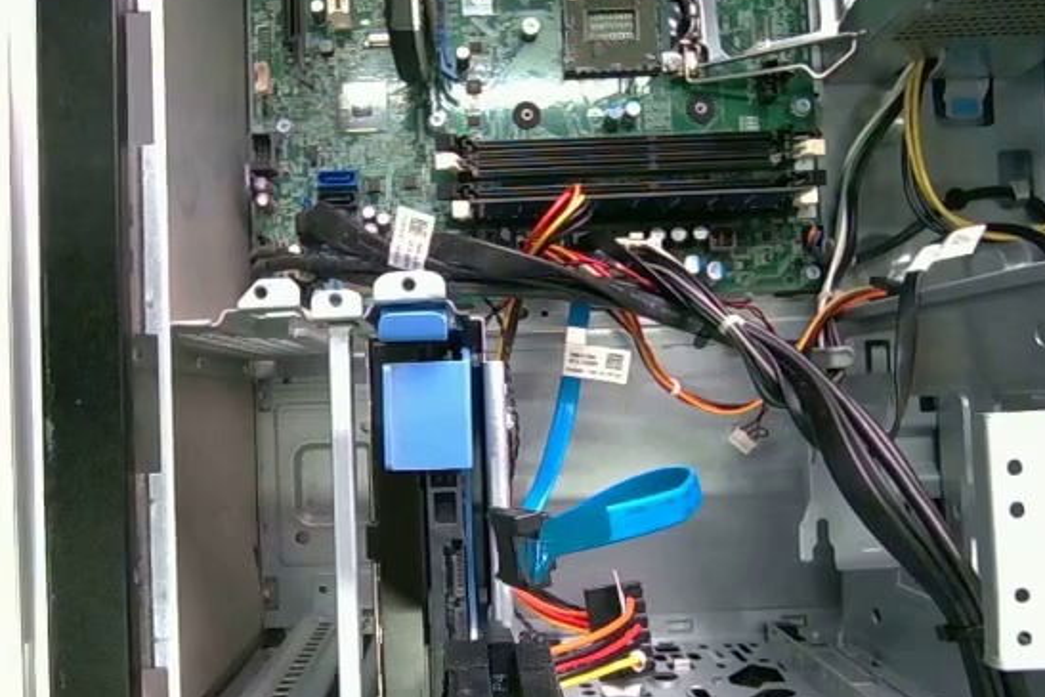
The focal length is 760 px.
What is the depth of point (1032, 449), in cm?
17.6
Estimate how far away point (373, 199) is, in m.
0.326
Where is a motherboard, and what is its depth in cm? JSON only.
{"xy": [459, 63], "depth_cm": 32.1}
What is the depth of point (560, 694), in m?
0.129
